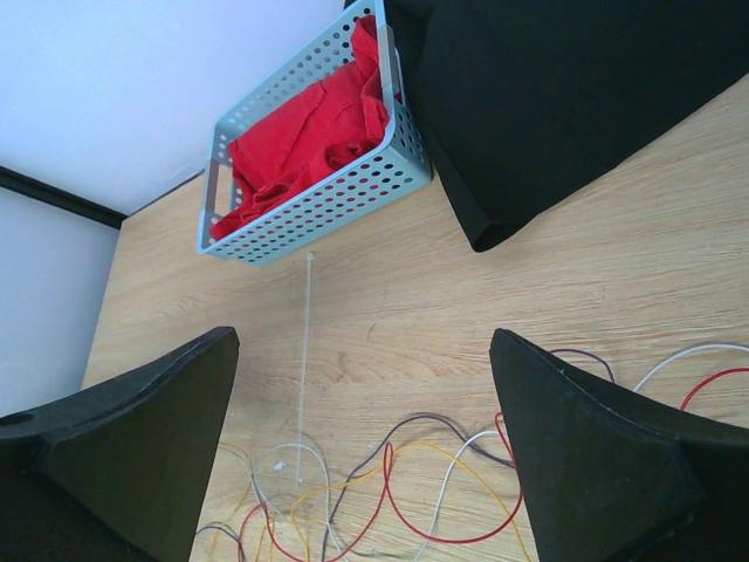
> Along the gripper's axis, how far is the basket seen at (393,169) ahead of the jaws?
Still 264 mm.
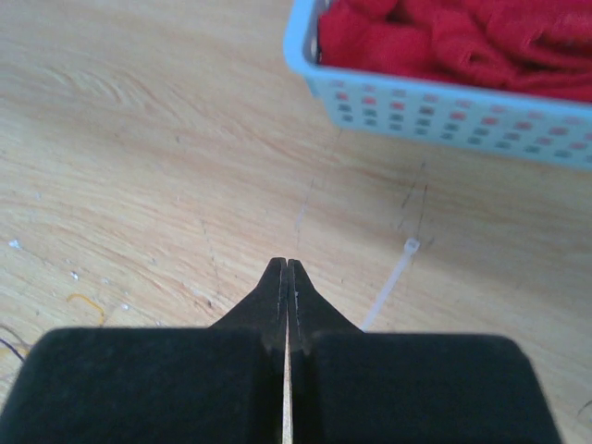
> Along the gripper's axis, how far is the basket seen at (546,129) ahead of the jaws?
Still 61 mm.
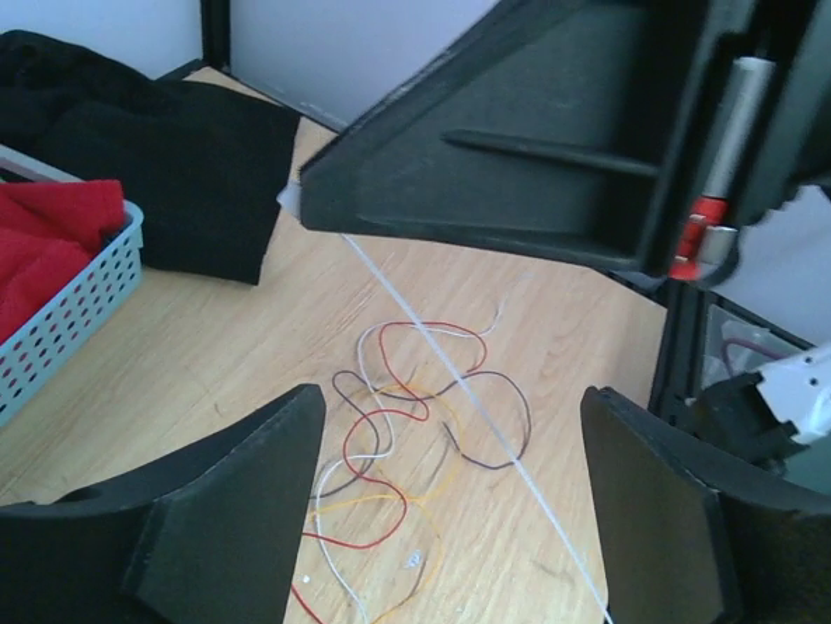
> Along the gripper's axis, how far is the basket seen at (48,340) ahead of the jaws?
Still 180 mm.
